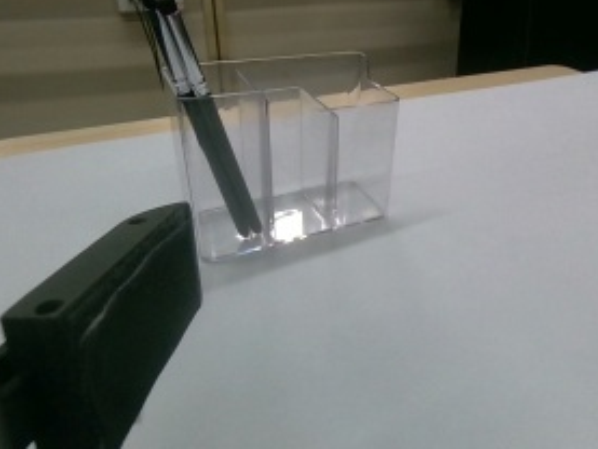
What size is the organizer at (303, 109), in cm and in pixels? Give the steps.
Actual size: about 12.5 cm
Edges: (183, 163), (394, 148)
Size in pixels = sqrt((394 - 183)^2 + (163 - 148)^2) = 212 px
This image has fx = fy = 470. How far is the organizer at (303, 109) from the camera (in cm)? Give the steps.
Distance = focal length * actual size / size in pixels = 470 * 12.5 / 212 = 27.7 cm
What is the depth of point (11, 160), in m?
0.370
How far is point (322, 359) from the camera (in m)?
0.222
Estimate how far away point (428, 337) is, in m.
0.236
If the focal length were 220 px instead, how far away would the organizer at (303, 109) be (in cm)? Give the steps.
Distance = focal length * actual size / size in pixels = 220 * 12.5 / 212 = 13.0 cm
